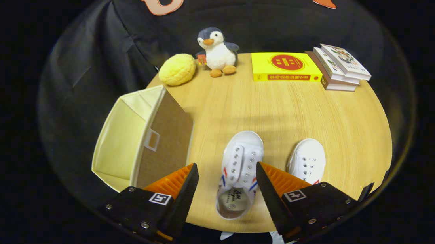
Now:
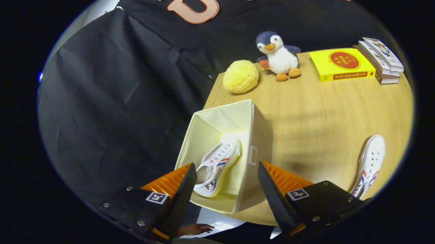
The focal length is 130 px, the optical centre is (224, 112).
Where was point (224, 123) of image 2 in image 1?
[146, 110]
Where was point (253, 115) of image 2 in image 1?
[161, 100]
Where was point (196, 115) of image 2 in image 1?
[121, 99]
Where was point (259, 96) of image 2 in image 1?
[190, 89]
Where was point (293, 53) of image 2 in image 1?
[231, 50]
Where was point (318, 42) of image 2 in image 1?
[268, 45]
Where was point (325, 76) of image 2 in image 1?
[259, 75]
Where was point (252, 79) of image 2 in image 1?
[185, 71]
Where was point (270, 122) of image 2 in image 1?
[192, 114]
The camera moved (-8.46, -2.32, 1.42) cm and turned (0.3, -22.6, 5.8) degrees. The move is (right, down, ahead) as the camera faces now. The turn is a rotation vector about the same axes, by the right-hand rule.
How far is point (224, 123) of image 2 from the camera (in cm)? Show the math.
Match in image 1: (146, 110)
Lens distortion: too large to triangulate
Depth ≈ 38.0 cm
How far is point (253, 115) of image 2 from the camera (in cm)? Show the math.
Match in image 1: (161, 100)
Lens distortion: too large to triangulate
Depth ≈ 25.2 cm
